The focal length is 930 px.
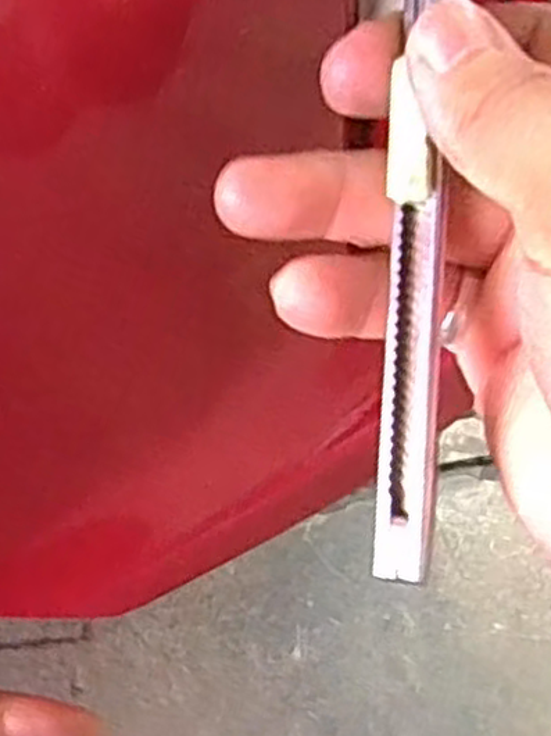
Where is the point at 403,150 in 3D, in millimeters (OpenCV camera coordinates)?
(25, -42, 197)

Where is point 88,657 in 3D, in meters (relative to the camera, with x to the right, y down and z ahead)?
(-0.159, 0.247, 0.753)

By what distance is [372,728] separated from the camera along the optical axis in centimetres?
68.8

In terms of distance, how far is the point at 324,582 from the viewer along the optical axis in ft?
2.627

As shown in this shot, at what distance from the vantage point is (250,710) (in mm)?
704

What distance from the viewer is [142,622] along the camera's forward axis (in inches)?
30.51

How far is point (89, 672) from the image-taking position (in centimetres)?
74.0

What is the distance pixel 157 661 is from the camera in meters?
0.744

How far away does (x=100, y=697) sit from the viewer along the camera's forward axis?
0.723 metres

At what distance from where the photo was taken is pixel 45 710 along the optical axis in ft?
0.760

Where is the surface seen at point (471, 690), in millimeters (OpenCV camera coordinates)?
(152, 254, 710)

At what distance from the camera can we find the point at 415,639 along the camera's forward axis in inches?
29.49
